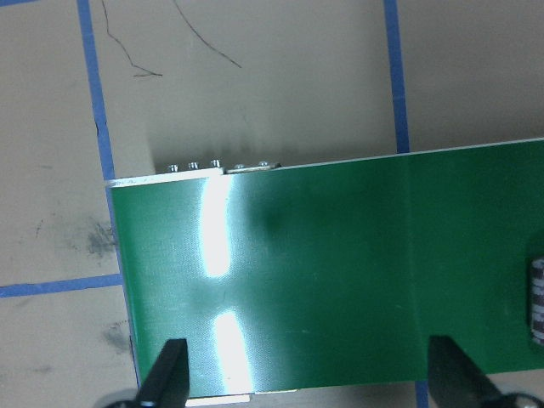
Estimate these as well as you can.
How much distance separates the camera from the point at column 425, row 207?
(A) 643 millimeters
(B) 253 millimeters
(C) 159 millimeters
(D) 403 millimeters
B
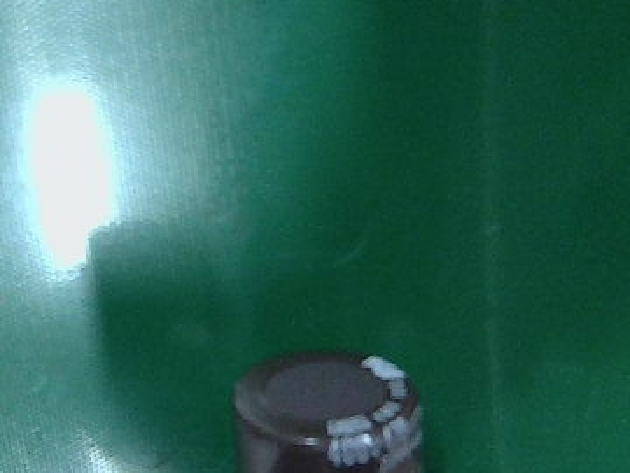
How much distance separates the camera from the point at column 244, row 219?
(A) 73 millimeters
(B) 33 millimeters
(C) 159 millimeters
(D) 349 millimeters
C
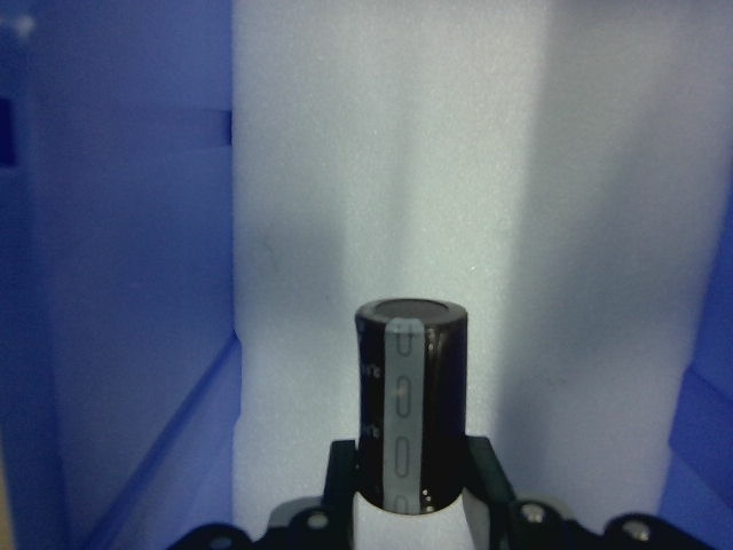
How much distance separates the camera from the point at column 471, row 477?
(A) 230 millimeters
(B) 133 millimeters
B
